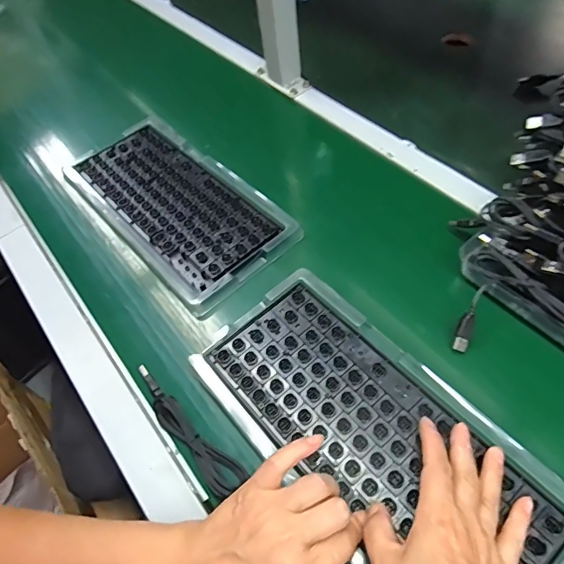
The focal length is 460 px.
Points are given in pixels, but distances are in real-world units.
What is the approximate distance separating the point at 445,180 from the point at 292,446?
1.235 ft

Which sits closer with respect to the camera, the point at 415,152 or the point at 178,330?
the point at 178,330

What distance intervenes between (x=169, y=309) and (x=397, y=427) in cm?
26.2

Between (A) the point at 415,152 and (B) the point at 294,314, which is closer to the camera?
(B) the point at 294,314

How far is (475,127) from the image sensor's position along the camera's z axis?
584 millimetres

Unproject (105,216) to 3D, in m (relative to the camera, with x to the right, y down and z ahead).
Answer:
(-0.222, -0.083, 0.578)

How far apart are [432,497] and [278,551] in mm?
107

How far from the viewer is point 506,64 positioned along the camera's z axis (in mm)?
1034

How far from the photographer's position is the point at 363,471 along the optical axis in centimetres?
37.0

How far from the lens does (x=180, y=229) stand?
55.2 centimetres

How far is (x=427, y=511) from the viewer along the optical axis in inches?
11.82

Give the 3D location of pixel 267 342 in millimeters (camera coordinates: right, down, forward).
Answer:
(-14, 58, 446)

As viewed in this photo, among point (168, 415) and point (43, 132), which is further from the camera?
point (43, 132)

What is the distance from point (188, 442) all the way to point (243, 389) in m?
0.065

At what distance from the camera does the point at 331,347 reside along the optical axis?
43.4 centimetres

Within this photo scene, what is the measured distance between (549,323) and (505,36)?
2.770 feet

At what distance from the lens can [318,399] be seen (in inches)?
15.97

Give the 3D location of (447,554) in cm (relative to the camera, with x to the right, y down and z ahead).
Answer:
(10.0, 16.5, 27.9)

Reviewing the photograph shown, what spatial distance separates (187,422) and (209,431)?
0.073ft

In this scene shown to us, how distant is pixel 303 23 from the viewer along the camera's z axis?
0.715 metres

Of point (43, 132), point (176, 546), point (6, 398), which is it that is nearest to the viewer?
point (176, 546)

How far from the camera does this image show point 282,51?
67.2cm

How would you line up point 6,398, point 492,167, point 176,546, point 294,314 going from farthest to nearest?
1. point 6,398
2. point 492,167
3. point 294,314
4. point 176,546
